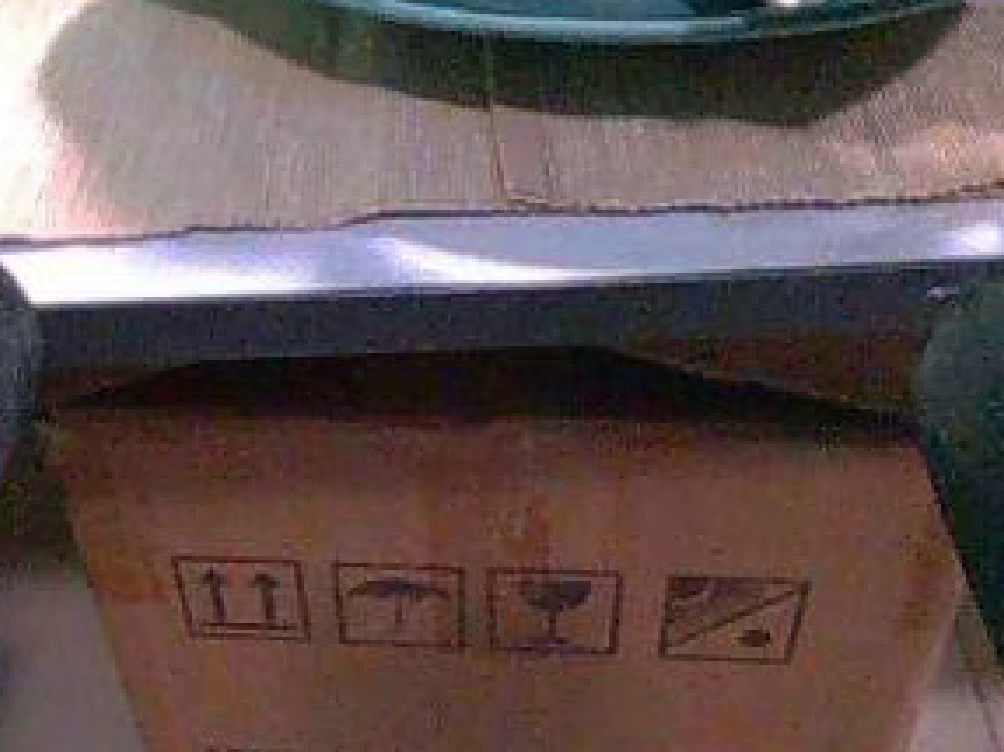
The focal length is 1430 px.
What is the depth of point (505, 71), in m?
0.291
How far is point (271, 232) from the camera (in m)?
0.264
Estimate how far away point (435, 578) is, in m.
0.502
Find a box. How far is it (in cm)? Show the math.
Position in the image: (529, 662)
Endpoints: (123, 680), (913, 705)
Size in the image = sqrt((913 - 123)^2 + (705 - 680)^2) = 790 px
Physical size ≈ 30.4 cm
Depth = focal length * physical size / size in the image = 1430 * 30.4 / 790 = 55.0 cm
